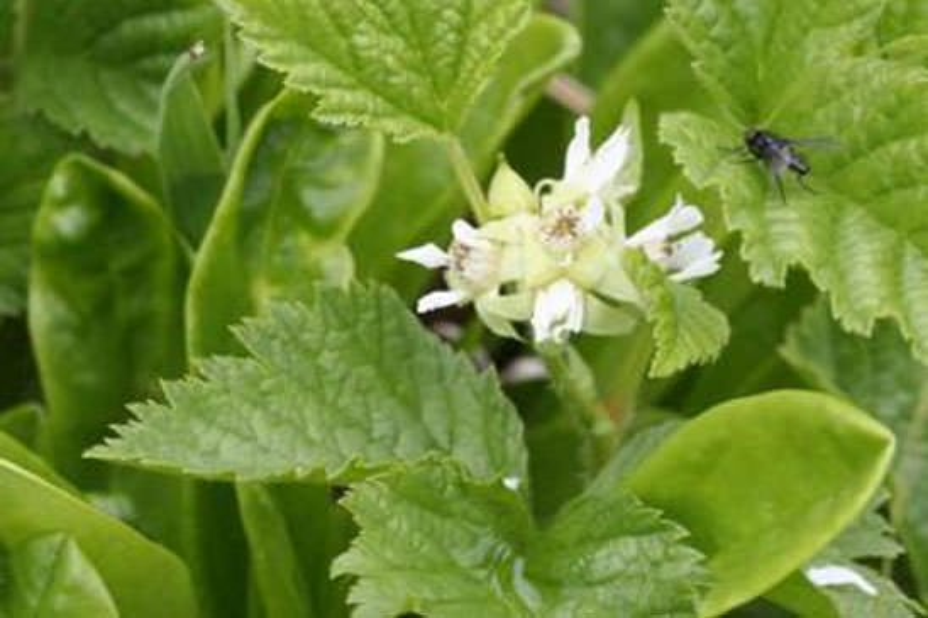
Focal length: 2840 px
1. What is the true length of the flower cluster, not its size in pixels? In cm, please. Format: JSON
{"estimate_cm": 2.6}
2. Tell me how wide the serrated leaf located at (325,402) is. In cm, please. Format: JSON
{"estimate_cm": 1.7}
3. How far back from the lens is the plant stem located at (231,92)? In cm, please. Format: JSON
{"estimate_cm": 27.8}
